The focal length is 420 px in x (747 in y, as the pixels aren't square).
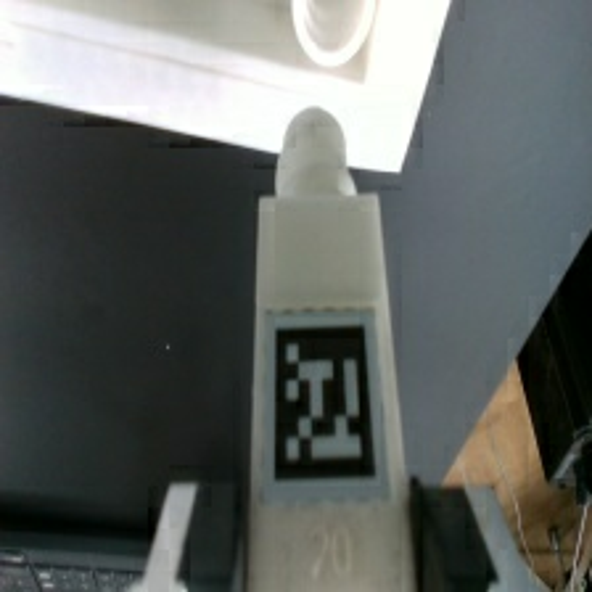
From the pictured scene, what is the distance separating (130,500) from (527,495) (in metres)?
2.168

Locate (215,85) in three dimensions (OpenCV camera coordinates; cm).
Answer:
(-3.8, -5.2, 18.9)

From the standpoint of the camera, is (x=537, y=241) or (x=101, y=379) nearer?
(x=537, y=241)

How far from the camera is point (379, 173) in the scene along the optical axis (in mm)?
254

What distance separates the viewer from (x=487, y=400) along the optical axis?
37.5cm

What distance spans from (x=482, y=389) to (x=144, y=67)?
0.310 meters

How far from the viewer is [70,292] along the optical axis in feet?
0.946

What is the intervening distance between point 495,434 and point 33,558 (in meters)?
1.804

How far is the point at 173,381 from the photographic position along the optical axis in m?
0.341

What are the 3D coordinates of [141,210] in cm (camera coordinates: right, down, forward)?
(-9.8, -2.8, 25.9)

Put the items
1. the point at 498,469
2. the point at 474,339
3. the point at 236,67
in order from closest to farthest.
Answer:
1. the point at 236,67
2. the point at 474,339
3. the point at 498,469

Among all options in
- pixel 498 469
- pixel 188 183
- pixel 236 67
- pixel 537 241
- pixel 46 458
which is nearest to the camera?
pixel 236 67

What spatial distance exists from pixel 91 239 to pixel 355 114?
176 millimetres

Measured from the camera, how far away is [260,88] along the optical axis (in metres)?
0.190

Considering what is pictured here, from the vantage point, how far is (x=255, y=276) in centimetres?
28.9

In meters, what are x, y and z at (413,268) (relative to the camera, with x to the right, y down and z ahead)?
(0.079, -0.009, 0.293)

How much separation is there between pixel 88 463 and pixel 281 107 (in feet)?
1.016

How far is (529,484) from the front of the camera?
2.047 meters

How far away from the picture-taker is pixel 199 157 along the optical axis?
0.796 feet

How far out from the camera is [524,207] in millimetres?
271

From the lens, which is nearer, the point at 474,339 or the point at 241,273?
the point at 241,273

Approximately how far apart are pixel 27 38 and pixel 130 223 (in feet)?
0.310

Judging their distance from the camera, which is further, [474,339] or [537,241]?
[474,339]
